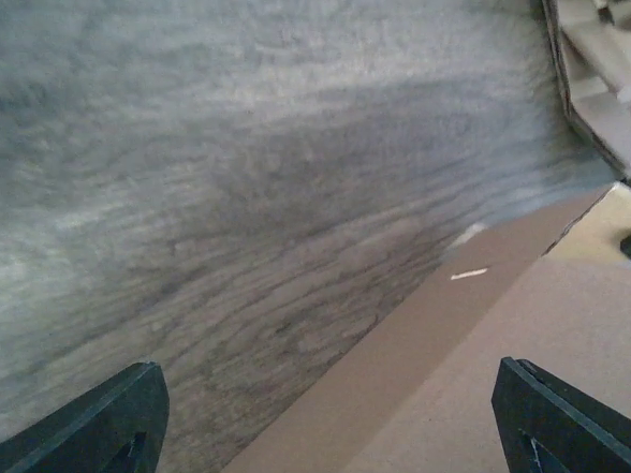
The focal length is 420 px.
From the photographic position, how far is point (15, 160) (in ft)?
0.525

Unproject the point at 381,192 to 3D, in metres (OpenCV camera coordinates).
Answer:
(0.036, -0.024, 0.228)

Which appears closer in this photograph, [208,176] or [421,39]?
[208,176]

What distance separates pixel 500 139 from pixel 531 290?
0.478 feet

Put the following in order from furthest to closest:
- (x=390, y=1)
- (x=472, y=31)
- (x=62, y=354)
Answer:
(x=472, y=31) > (x=390, y=1) > (x=62, y=354)

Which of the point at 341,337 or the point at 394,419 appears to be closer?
the point at 394,419

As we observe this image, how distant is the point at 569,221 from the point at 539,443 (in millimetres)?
124

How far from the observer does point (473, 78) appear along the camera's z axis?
0.258 m

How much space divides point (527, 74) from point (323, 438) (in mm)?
263

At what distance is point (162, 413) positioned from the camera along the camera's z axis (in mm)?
95

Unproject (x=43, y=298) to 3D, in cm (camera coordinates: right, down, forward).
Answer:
(-10.4, 2.4, 16.3)

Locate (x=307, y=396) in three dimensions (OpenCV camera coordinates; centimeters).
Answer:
(-0.4, 7.7, 20.2)

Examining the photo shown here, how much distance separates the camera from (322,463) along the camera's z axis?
141mm

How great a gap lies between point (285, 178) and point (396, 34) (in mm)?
108

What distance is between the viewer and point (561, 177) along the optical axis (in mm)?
292

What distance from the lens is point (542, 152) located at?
0.283 meters

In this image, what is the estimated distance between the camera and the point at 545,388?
7.4 cm

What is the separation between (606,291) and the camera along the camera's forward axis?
0.453 ft

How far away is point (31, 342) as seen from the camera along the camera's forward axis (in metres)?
0.162

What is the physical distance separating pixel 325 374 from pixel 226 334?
0.182 feet

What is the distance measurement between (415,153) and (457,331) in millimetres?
116

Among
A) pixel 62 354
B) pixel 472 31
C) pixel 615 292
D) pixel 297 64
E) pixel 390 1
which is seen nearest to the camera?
pixel 615 292
